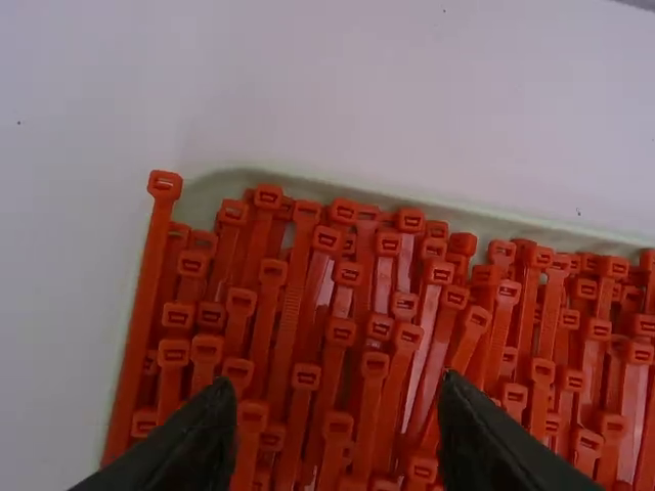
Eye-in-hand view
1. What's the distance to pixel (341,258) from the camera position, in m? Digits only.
0.142
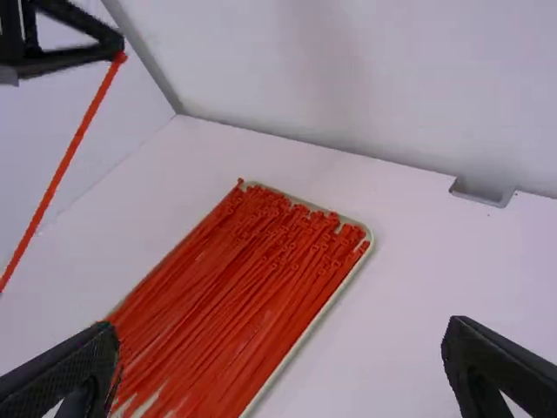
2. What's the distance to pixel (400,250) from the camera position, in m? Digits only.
0.393
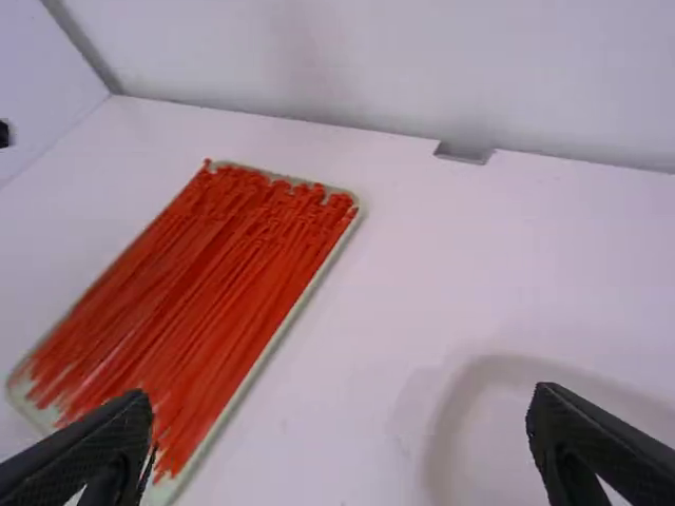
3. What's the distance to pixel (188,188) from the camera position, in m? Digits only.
0.567
